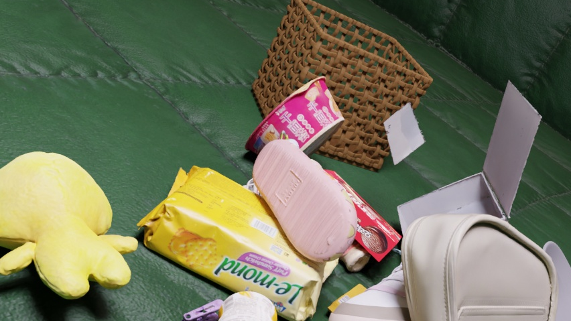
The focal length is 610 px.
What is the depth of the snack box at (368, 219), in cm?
93.1
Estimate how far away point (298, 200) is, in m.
0.73
